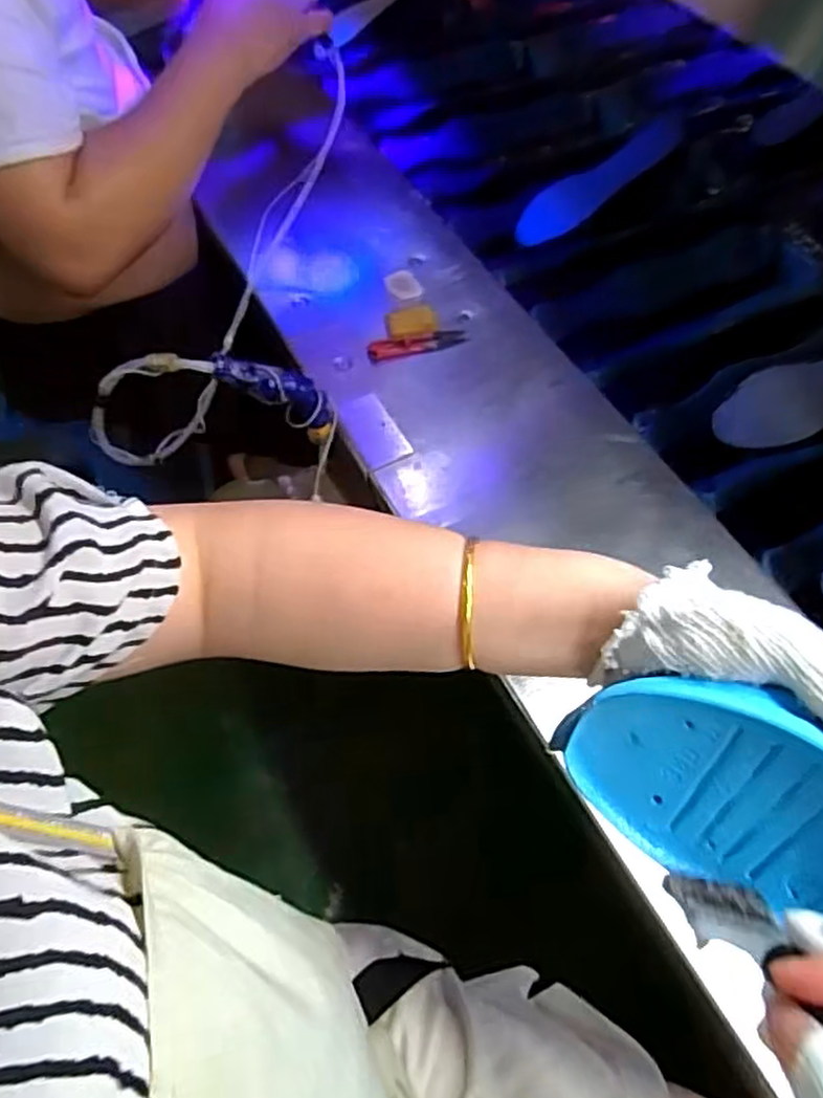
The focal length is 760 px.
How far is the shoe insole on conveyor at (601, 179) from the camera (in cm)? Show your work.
Edge pixels: (514, 238), (683, 132)
Actual span across the view ≈ 24.6 cm
Span in pixels = √((683 - 514)² + (238 - 132)²) = 199 px
Depth = focal length · actual span / span in pixels = 760 · 24.6 / 199 = 93.9 cm
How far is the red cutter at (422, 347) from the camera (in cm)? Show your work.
Edge pixels: (367, 354), (465, 335)
Actual span across the view ≈ 10.1 cm
Span in pixels = √((465 - 367)² + (354 - 335)²) = 100 px
Depth = focal length · actual span / span in pixels = 760 · 10.1 / 100 = 76.8 cm
